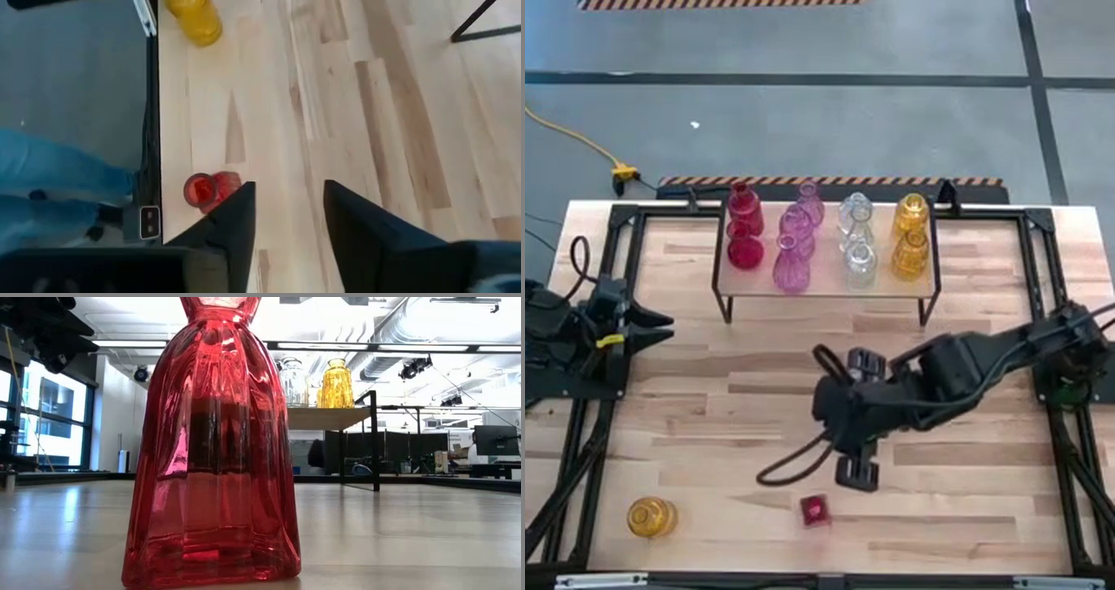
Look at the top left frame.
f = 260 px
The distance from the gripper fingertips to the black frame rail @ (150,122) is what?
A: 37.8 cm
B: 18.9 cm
A
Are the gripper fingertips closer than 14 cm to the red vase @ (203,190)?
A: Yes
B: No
B
